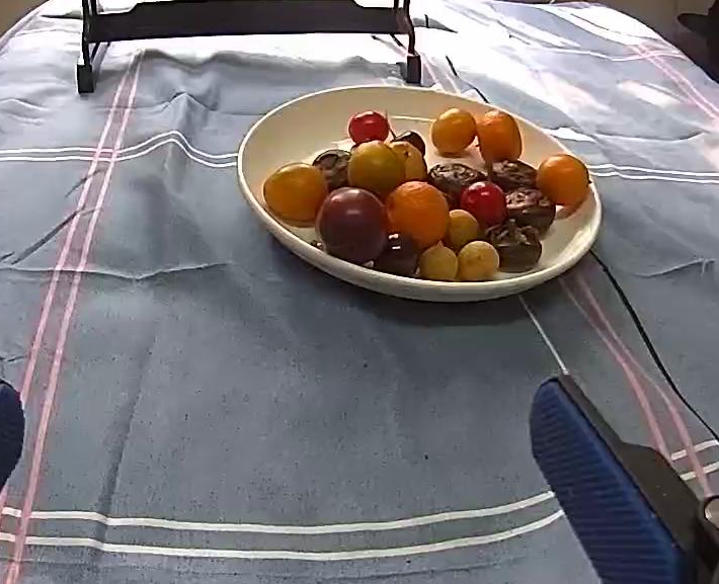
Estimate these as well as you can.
The white plate seen at x=289, y=139 lies at roughly 18.3 inches from the camera.
Along the camera's viewing axis, the dark red plum seen at x=351, y=225 is 14.6 inches out.
The spot at pixel x=390, y=120 and the spot at pixel x=715, y=403 sit about 13.3 inches from each other.
